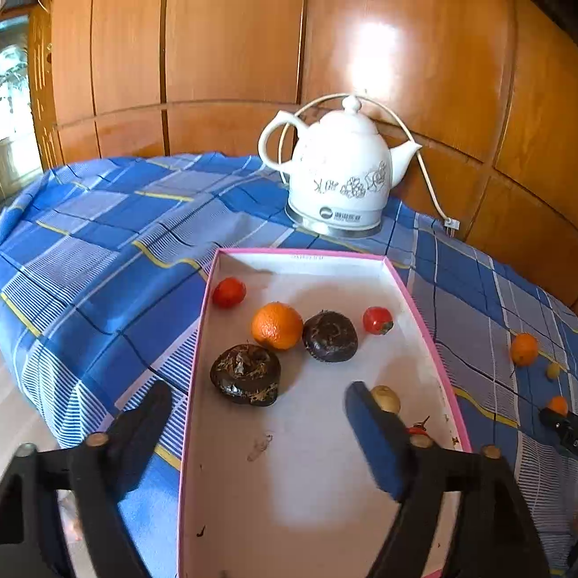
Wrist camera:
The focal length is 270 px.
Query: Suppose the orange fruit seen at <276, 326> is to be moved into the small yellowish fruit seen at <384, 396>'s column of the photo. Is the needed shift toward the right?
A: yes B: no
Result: A
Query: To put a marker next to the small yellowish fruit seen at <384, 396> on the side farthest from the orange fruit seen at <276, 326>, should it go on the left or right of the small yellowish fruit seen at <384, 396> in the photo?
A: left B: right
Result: B
